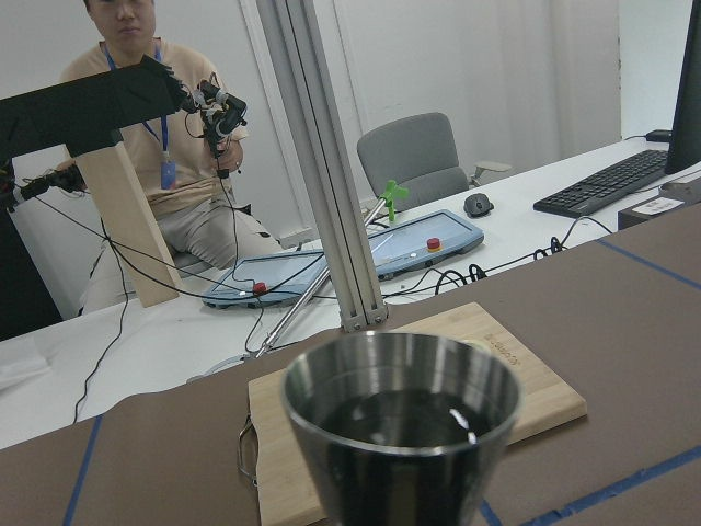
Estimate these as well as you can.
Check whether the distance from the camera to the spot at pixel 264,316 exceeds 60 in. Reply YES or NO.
NO

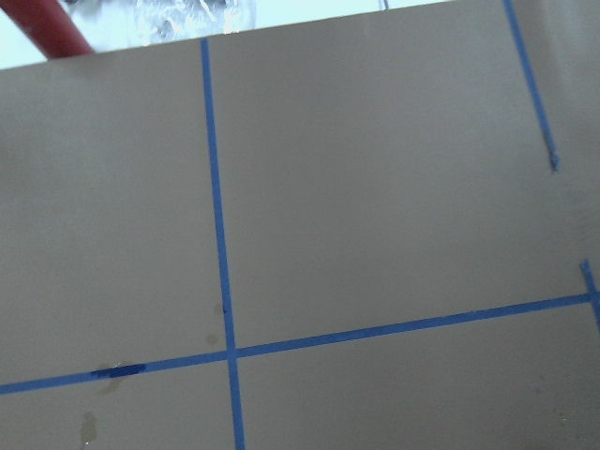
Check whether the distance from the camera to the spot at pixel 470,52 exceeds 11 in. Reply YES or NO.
YES

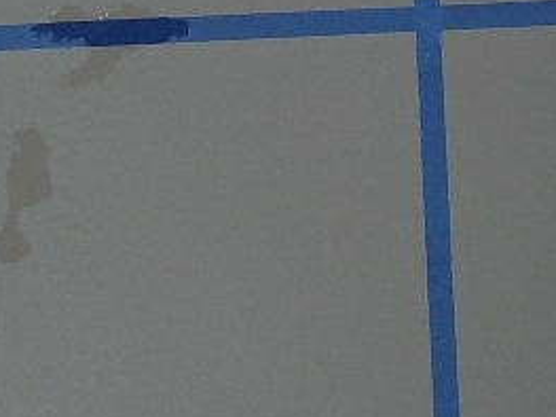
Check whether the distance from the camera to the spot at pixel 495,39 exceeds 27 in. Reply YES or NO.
NO

